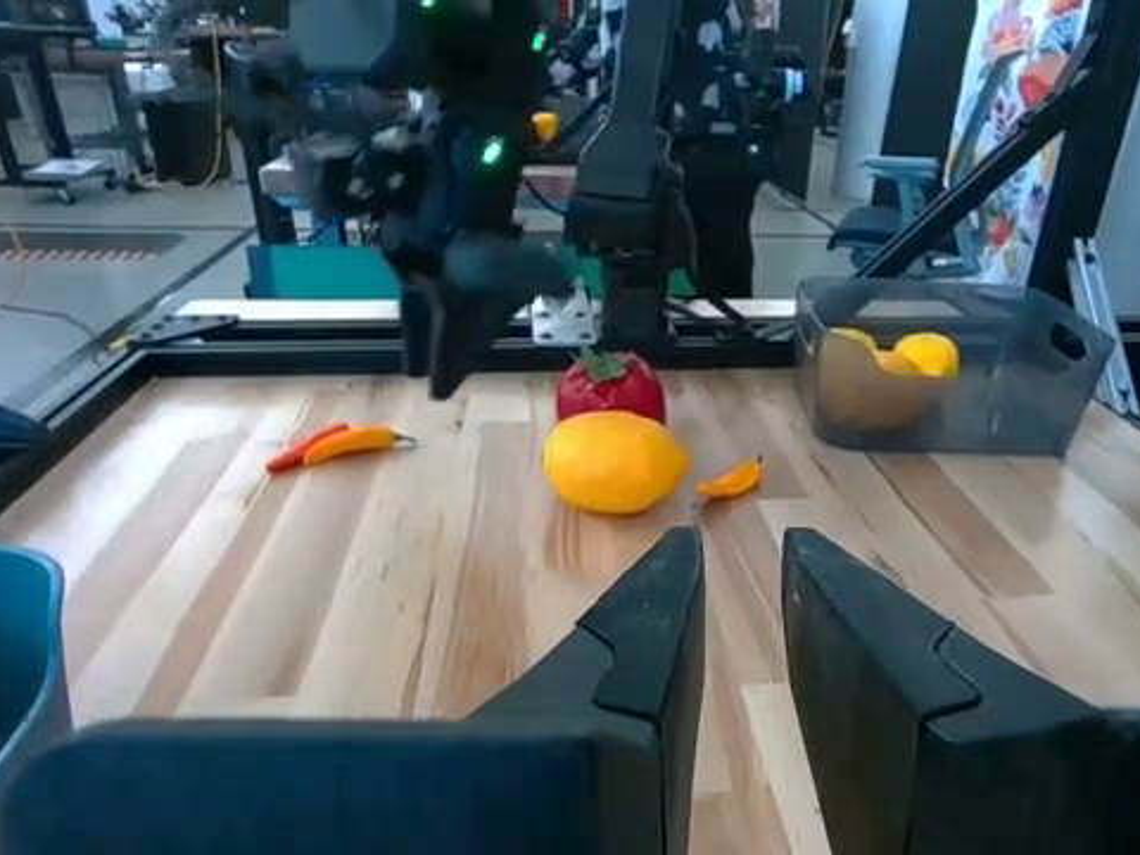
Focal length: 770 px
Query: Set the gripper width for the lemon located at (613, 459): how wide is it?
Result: 56 mm
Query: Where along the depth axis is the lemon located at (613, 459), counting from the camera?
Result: 410 mm
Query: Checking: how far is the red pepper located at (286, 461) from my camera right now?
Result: 461 mm
